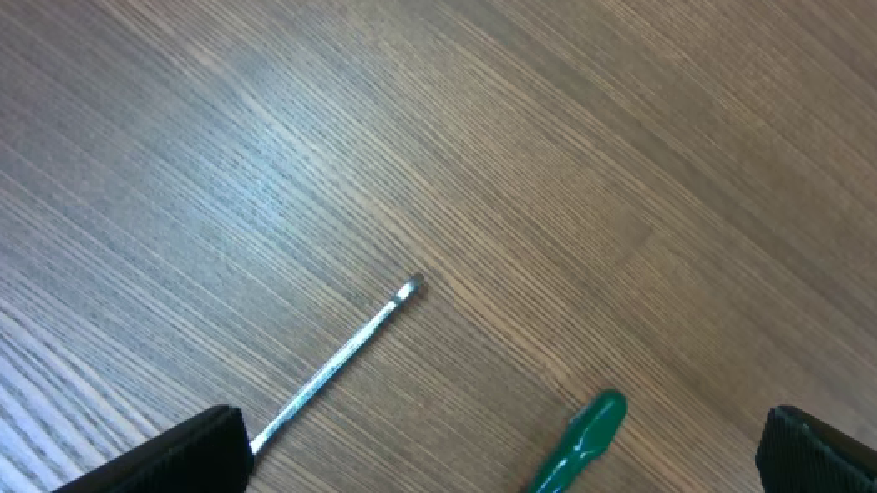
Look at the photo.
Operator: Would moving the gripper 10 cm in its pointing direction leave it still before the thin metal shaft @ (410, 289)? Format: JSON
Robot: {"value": true}
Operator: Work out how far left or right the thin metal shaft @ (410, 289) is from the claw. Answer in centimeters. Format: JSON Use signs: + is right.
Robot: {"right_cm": -4.7}
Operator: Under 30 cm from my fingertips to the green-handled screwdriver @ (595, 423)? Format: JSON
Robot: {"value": true}
